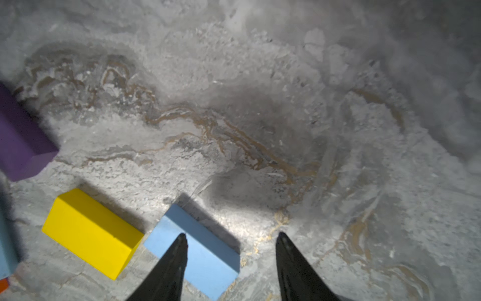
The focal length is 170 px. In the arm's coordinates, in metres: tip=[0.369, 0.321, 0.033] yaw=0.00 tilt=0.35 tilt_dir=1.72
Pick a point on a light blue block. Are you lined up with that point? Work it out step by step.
Light blue block: pixel (205, 262)
Going straight down, the gripper lands at: (237, 220)
Offset right in the image ≈ -0.019 m
Offset up in the image ≈ -0.021 m
Image right, in the arm's axes = (cos(yaw), sin(yaw)) = (cos(0.00), sin(0.00)) = (1.000, 0.000)
Image up, in the arm's axes = (-sin(yaw), cos(yaw)) = (0.000, 1.000)
Move = offset right × image right + offset up × image up = -0.019 × (1.000, 0.000) + (-0.021) × (0.000, 1.000) = (-0.019, -0.021) m
New position = tip + move = (0.369, 0.321) + (-0.019, -0.021) = (0.350, 0.300) m
Length of the move = √((-0.019)² + (-0.021)²) = 0.028 m
Lined up (within 0.02 m)? 0.028 ≥ 0.02, so no
